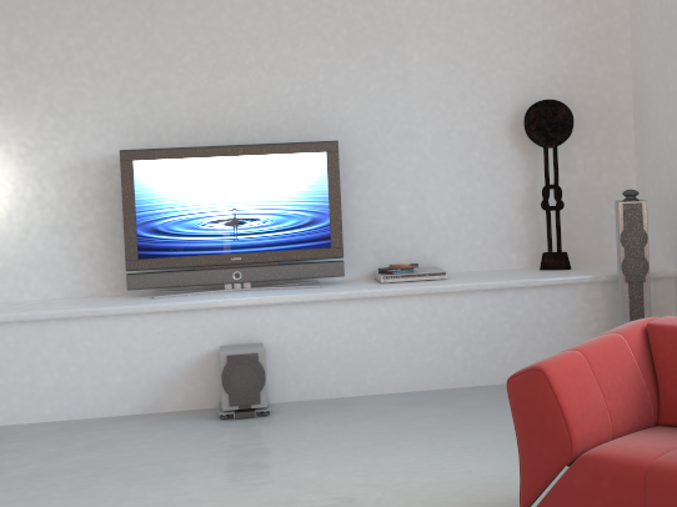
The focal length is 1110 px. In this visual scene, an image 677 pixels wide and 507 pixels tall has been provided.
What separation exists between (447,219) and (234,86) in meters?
1.66

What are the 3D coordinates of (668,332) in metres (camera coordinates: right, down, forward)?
(1.31, 0.32, 4.36)

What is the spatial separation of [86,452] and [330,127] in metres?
2.62

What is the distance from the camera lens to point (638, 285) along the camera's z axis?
6.62 m

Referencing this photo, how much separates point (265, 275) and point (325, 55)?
4.90 feet

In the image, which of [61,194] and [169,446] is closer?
[169,446]

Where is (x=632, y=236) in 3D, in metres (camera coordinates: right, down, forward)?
(1.77, -0.10, 6.57)

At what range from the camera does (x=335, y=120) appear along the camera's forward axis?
7283 millimetres

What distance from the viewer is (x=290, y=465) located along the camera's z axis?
5410 mm

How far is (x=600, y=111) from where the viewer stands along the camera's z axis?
7460mm

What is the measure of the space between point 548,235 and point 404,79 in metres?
1.42

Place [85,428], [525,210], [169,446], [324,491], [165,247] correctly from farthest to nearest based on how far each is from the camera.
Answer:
1. [525,210]
2. [165,247]
3. [85,428]
4. [169,446]
5. [324,491]

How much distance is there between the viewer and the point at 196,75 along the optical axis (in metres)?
7.17

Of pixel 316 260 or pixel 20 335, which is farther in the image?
pixel 316 260

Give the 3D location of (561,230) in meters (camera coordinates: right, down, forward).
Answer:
(1.53, -0.16, 7.50)

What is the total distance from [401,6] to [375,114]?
0.74 metres

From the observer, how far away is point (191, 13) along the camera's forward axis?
7.13 meters

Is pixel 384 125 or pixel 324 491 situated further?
pixel 384 125

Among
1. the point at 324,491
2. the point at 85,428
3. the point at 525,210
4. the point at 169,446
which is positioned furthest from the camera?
the point at 525,210

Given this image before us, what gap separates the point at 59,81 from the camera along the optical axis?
7087 mm

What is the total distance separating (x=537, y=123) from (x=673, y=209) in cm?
105

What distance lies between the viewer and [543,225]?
748 centimetres

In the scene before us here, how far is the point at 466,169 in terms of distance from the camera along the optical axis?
24.3 ft
